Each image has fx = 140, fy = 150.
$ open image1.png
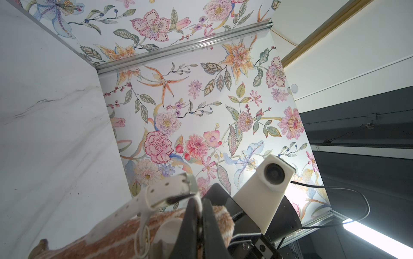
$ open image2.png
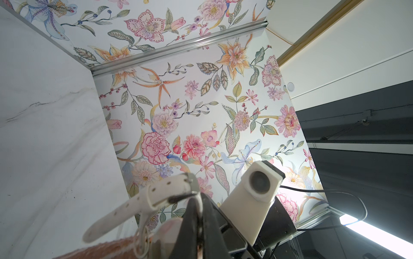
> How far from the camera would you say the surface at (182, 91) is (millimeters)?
755
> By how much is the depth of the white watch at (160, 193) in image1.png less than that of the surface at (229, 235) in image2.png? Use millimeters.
52
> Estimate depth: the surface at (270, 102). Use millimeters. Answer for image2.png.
809
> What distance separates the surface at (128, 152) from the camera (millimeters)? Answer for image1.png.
692
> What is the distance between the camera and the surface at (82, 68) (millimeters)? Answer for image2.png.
564
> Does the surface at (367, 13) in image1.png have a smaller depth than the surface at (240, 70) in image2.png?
No.
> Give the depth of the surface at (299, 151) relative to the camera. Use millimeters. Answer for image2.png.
798
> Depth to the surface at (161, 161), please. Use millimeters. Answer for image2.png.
706
